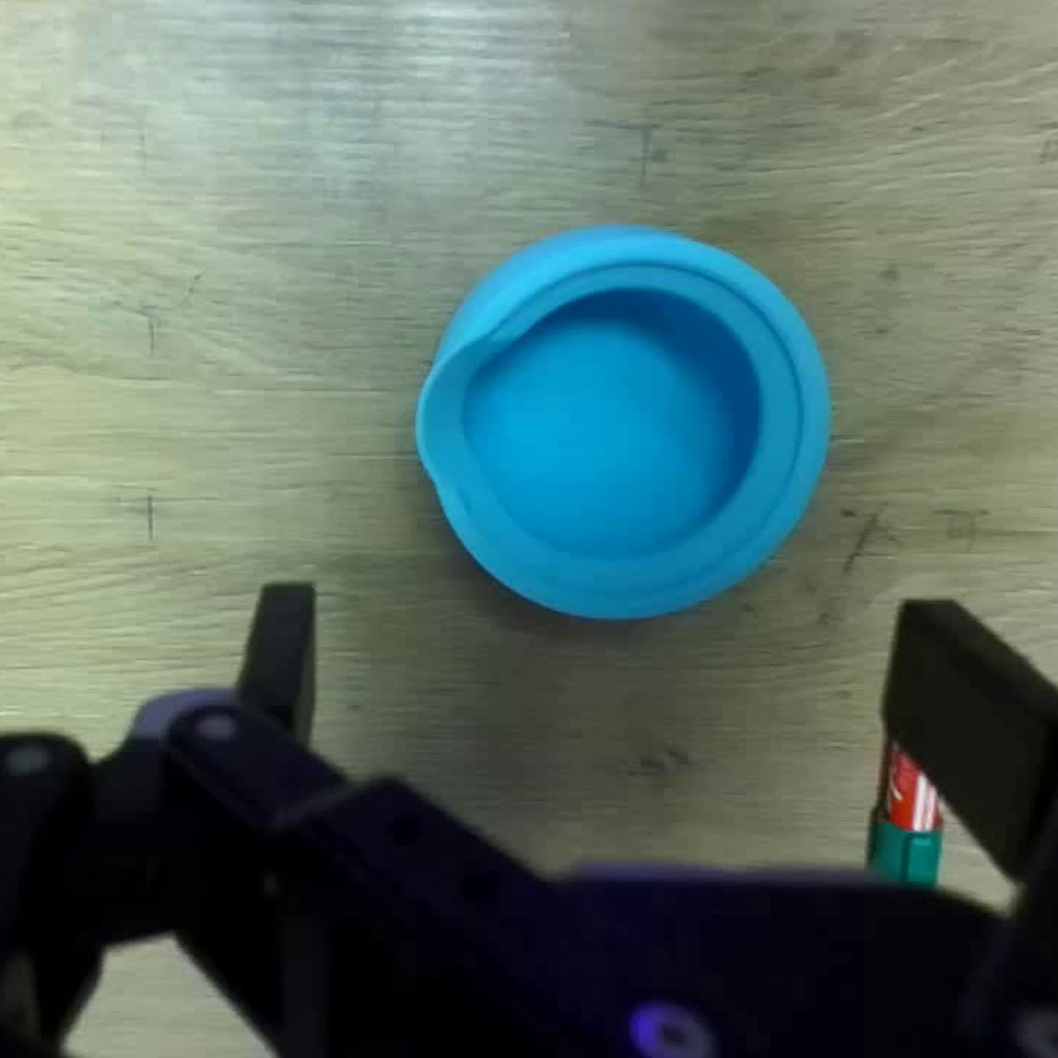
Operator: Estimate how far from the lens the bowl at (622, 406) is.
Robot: approx. 30.5 centimetres
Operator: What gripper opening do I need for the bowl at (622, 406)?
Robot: approx. 10.2 centimetres
